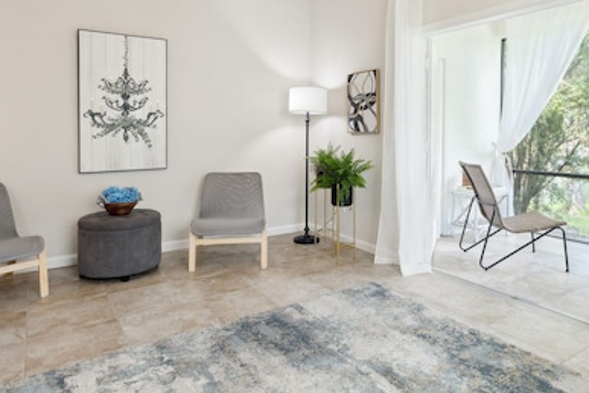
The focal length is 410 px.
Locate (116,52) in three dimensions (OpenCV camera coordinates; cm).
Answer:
(-164, -136, 386)

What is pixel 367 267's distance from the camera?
3.82 meters

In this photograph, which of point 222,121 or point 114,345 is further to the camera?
point 222,121

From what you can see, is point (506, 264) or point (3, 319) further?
point (506, 264)

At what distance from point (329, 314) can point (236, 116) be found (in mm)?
2571

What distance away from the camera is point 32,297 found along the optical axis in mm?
3312

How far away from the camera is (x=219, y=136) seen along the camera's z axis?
179 inches

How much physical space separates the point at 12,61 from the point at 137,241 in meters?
1.83

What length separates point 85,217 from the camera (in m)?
3.63

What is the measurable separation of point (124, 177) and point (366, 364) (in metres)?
2.94

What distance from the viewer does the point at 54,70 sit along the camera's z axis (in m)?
3.69

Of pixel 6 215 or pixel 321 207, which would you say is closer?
pixel 6 215

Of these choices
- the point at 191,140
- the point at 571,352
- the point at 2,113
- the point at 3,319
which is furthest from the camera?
the point at 191,140

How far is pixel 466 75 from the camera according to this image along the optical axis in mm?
4631

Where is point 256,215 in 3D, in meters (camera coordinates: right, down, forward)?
(-0.36, 0.16, 4.25)

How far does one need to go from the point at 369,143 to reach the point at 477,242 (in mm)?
1558

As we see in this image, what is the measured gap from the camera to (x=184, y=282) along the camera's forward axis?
3527mm

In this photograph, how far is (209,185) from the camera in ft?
14.2

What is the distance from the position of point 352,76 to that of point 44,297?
329 cm

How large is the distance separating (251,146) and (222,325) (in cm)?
241

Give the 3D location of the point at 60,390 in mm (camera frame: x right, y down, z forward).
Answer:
(-1071, 877, 2144)

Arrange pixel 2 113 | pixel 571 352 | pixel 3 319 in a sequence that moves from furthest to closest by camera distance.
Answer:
pixel 2 113 → pixel 3 319 → pixel 571 352

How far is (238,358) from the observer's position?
2.37 meters
